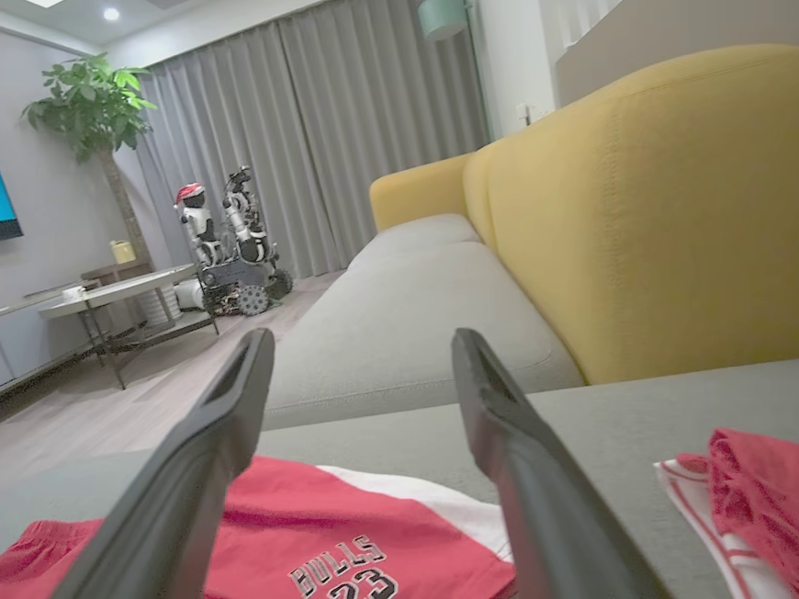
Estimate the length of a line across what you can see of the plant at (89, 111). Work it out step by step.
Actual size ≈ 65.1 cm
Endpoints: (70, 148), (113, 67)
Size in the image = √((113 - 70)² + (148 - 67)²) = 92 px
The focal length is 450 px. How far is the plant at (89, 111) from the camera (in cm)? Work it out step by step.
Depth = focal length × actual size / size in the image = 450 × 65.1 / 92 = 318.4 cm
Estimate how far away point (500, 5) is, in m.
2.188
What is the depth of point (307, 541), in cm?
30.5
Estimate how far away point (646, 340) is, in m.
0.545
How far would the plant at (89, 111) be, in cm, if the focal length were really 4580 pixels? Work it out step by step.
Depth = focal length × actual size / size in the image = 4580 × 65.1 / 92 = 3240.8 cm
